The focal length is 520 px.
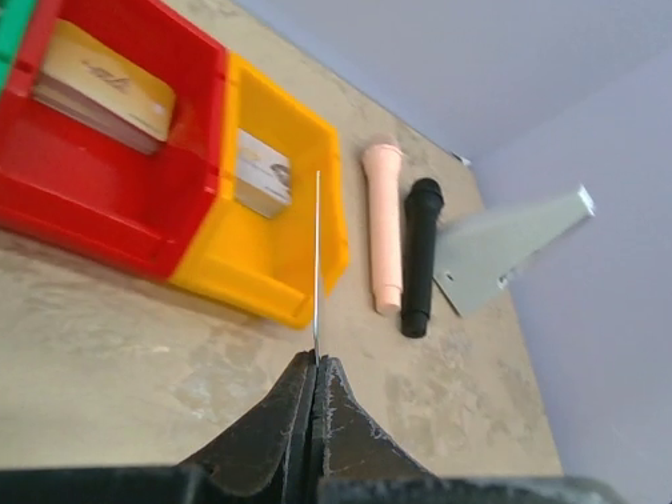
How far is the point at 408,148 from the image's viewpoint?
2.557 feet

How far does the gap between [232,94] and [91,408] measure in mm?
229

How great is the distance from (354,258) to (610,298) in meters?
0.445

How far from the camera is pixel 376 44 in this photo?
2.328 feet

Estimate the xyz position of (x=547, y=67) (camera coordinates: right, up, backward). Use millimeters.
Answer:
(323, 282, -800)

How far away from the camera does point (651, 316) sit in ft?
2.355

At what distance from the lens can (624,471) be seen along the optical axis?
2.252ft

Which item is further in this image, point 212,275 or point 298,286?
point 298,286

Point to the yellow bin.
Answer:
[260,267]

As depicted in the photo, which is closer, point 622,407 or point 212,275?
point 212,275

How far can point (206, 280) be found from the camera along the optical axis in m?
0.348

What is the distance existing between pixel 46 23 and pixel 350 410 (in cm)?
28.7

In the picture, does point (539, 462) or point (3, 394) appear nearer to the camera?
point (3, 394)

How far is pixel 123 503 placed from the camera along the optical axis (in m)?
0.031

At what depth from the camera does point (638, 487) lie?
0.672 m

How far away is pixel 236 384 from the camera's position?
0.372m

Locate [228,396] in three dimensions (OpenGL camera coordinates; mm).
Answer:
(-76, -102, -362)

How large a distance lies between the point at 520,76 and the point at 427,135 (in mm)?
168
